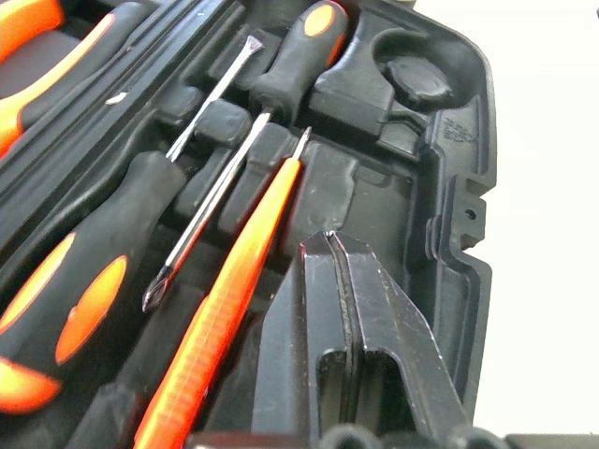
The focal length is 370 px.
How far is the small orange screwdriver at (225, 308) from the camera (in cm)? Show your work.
Physical size ≈ 1.3 cm
Endpoints: (205, 298), (244, 317)
Size in pixels = √((244 - 205)² + (317 - 298)²) = 43 px
Depth = focal length · physical size / size in pixels = 370 · 1.3 / 43 = 11.2 cm
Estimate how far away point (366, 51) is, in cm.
18.1
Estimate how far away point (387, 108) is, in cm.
16.5
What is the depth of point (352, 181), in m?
0.140
